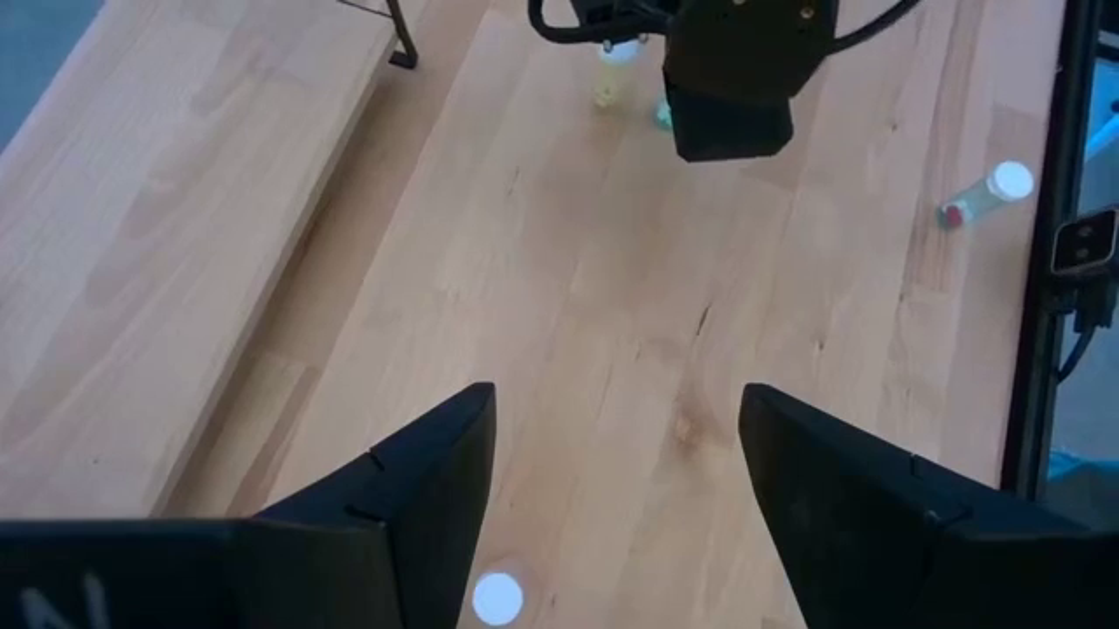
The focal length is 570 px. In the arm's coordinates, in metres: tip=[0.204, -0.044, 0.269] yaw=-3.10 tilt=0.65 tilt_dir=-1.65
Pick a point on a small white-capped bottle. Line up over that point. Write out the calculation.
Small white-capped bottle: at (1004, 186)
Spot straight below the gripper: (542, 470)
Gap right in the image ≈ 0.306 m
Gap up in the image ≈ 0.182 m
Image right, in the arm's axes = (cos(yaw), sin(yaw)) = (cos(-3.10), sin(-3.10)) = (-0.999, -0.042)
Image up, in the arm's axes = (-sin(yaw), cos(yaw)) = (0.042, -0.999)
Move = gap right × image right + gap up × image up = 0.306 × (-0.999, -0.042) + 0.182 × (0.042, -0.999) = (-0.298, -0.195) m
New position = tip + move = (0.204, -0.044) + (-0.298, -0.195) = (-0.094, -0.239) m
Length of the move = √((-0.298)² + (-0.195)²) = 0.356 m
Lined up before the move (within 0.02 m)? 0.356 ≥ 0.02, so no
